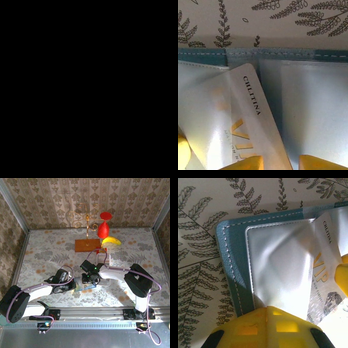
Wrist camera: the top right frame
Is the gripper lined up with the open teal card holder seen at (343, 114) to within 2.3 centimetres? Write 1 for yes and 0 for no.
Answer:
0
